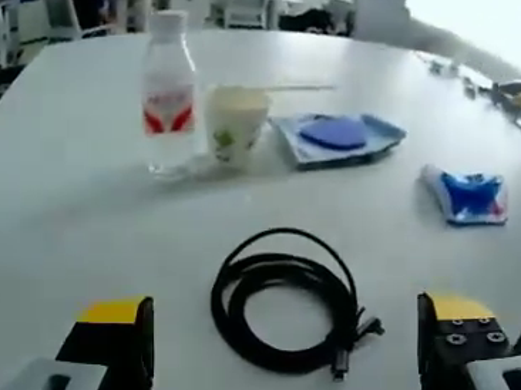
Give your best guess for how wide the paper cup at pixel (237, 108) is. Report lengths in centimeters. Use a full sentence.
Measured across, the paper cup at pixel (237, 108) comes to 5.9 centimeters.
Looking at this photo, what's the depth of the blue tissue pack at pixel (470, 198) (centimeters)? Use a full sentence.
From where the picture was taken, the blue tissue pack at pixel (470, 198) is about 35.6 centimeters away.
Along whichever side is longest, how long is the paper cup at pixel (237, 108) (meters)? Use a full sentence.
The physical length of the paper cup at pixel (237, 108) comes to roughly 0.092 meters.
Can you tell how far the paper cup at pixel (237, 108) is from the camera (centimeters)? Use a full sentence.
The paper cup at pixel (237, 108) lies at roughly 30.9 centimeters from the camera.
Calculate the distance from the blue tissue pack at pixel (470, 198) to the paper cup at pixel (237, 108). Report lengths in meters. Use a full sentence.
Measured in 3D, the distance from the blue tissue pack at pixel (470, 198) to the paper cup at pixel (237, 108) is 0.329 meters.
